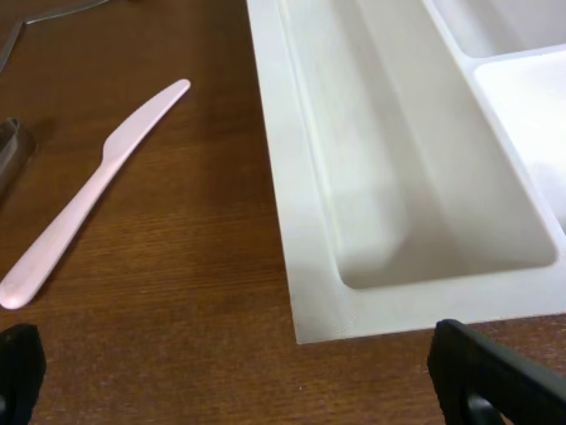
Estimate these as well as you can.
Q1. to reach the pink knife at (29,273) do the jaws go right? Return a boolean.
A1. False

Q2. Tell me how much farther the gripper must advance to line up with the pink knife at (29,273).
A2. Approximately 4.2 in.

